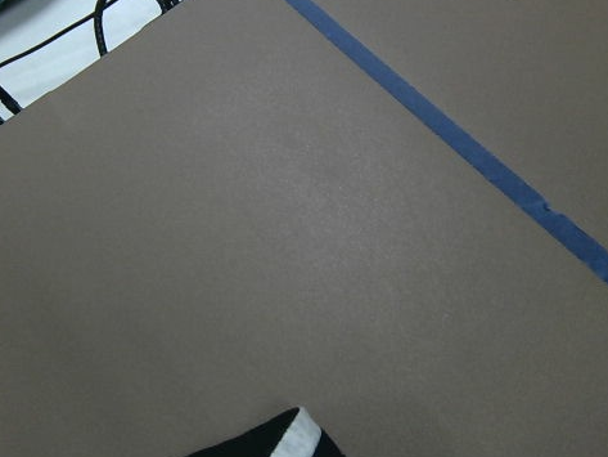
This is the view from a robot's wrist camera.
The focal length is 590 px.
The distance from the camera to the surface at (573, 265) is 22.5 centimeters.
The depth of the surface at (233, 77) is 30.6 centimeters.
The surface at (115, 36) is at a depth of 48.6 centimeters.
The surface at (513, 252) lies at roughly 23.3 centimeters from the camera.
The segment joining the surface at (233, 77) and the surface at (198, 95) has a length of 2.0 centimeters.
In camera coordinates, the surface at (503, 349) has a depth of 21.8 centimeters.
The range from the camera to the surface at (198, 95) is 30.6 centimeters.
